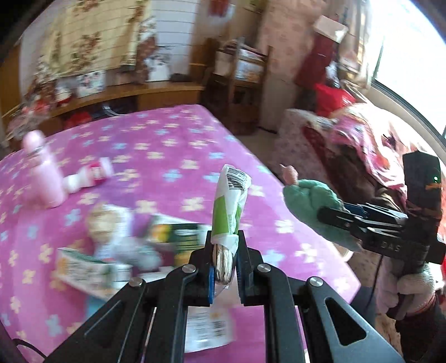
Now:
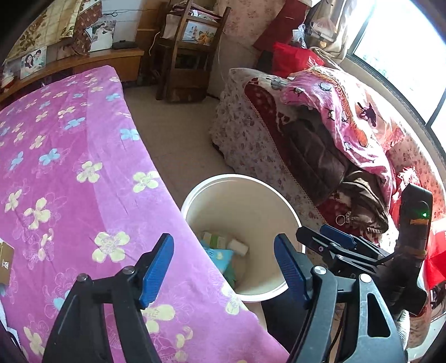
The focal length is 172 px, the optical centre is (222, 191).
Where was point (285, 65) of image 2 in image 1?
[326, 105]
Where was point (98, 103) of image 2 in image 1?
[223, 142]
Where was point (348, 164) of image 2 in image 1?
[376, 184]
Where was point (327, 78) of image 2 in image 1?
[359, 119]
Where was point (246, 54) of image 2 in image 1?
[287, 89]
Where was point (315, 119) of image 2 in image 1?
[353, 154]
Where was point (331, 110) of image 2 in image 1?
[363, 146]
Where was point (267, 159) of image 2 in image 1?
hidden
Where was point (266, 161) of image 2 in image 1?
hidden
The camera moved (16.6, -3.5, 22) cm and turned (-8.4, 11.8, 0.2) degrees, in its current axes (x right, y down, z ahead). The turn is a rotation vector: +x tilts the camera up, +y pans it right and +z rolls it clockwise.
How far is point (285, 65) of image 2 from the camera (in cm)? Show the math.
In image 1: (326, 105)
Lens distortion: too large to triangulate
Estimated depth ≈ 66.4 cm
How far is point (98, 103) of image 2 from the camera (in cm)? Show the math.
In image 1: (223, 142)
Lens distortion: too large to triangulate
Estimated depth ≈ 25.9 cm
